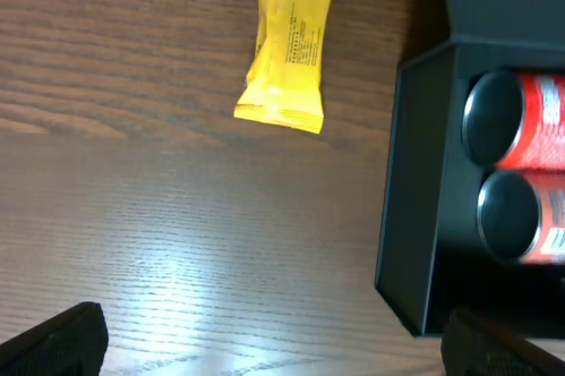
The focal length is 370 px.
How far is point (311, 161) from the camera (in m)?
0.294
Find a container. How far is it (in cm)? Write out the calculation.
Location: (547, 122)
Edges: (546, 169), (549, 75)
Size in pixels = sqrt((549 - 546)^2 + (169 - 75)^2) = 94 px
Physical size ≈ 6.4 cm
Depth = focal length * physical size / size in pixels = 370 * 6.4 / 94 = 25.2 cm
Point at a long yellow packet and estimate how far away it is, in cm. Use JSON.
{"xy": [281, 101], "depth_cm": 26.3}
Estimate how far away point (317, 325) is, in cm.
31.5
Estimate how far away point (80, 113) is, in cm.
28.1
